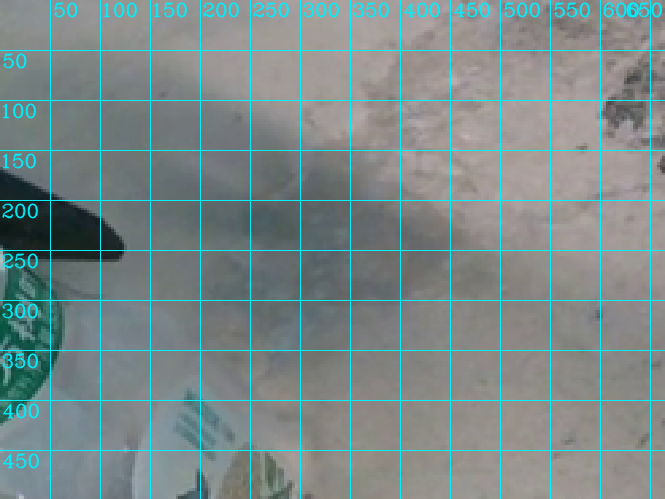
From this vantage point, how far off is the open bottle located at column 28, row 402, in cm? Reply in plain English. In this image, the depth of the open bottle located at column 28, row 402 is roughly 20 centimetres.
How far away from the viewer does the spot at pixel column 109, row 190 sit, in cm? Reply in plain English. Relative to the camera, the spot at pixel column 109, row 190 sits at a depth of 40 centimetres.
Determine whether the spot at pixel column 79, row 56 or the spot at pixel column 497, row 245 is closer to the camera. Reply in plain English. In this photo, of the spot at pixel column 79, row 56 and the spot at pixel column 497, row 245, the one closer to the camera is the spot at pixel column 497, row 245.
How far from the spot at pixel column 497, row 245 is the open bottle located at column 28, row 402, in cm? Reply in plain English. The open bottle located at column 28, row 402 and the spot at pixel column 497, row 245 are 17 centimetres apart.
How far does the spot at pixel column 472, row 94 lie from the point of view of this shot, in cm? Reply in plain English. The estimated depth of the spot at pixel column 472, row 94 from the camera is 36 centimetres.
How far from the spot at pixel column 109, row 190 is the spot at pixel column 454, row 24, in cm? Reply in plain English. The direct distance between the spot at pixel column 454, row 24 and the spot at pixel column 109, row 190 works out to 15 centimetres.
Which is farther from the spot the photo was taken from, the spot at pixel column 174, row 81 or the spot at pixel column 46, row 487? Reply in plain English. Of the spot at pixel column 174, row 81 and the spot at pixel column 46, row 487, the camera is farther from the spot at pixel column 174, row 81.
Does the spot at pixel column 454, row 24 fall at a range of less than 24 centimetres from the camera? No.
